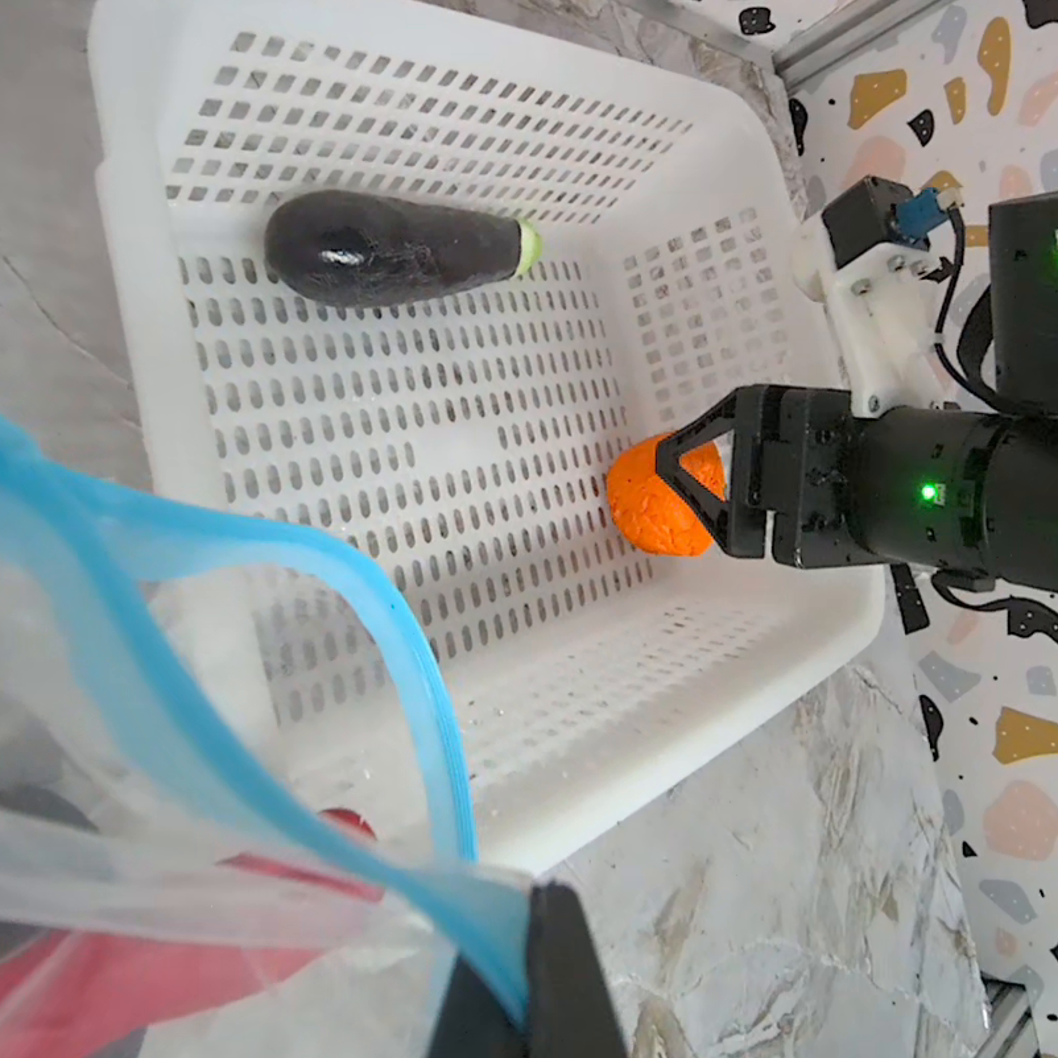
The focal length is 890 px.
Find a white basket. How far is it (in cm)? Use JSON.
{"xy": [430, 428], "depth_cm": 40.9}
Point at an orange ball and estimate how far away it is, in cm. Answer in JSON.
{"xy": [651, 511], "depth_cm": 44.8}
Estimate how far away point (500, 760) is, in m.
0.32
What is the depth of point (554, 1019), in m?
0.07
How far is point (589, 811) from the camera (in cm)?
28.4
